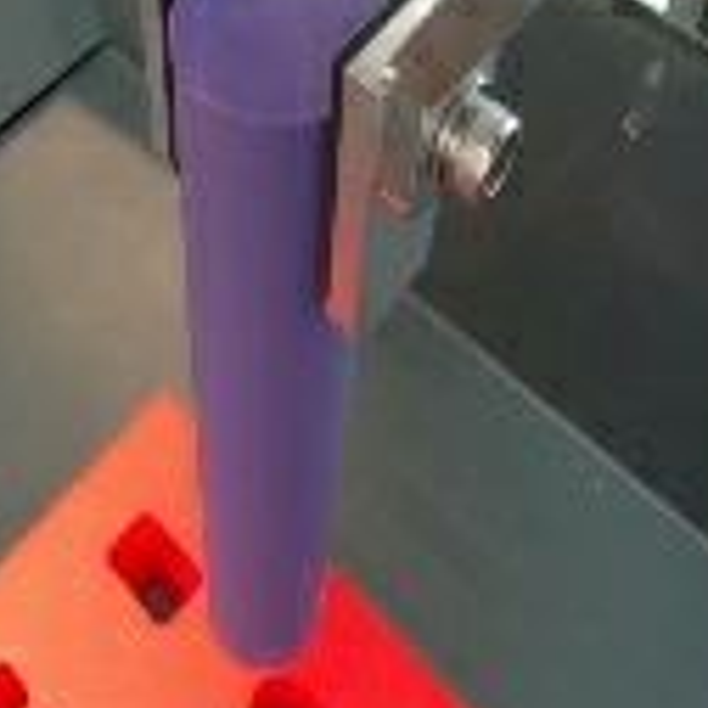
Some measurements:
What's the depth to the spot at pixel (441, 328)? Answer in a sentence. The camera's distance to the spot at pixel (441, 328) comes out to 47.5 cm.
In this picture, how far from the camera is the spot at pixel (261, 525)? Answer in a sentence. The spot at pixel (261, 525) is at a depth of 18.4 cm.
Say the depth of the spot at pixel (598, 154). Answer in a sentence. The camera depth at the spot at pixel (598, 154) is 36.5 cm.
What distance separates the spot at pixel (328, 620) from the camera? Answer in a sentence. The distance from the camera to the spot at pixel (328, 620) is 33.9 cm.
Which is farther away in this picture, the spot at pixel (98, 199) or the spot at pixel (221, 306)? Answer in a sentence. Of the spot at pixel (98, 199) and the spot at pixel (221, 306), the one sitting further away is the spot at pixel (98, 199).
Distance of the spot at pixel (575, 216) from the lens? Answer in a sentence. The camera's distance to the spot at pixel (575, 216) comes out to 38.8 cm.
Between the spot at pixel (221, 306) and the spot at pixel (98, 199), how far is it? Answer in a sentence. Taking depth into account, the spot at pixel (98, 199) and the spot at pixel (221, 306) are 38.1 cm apart.
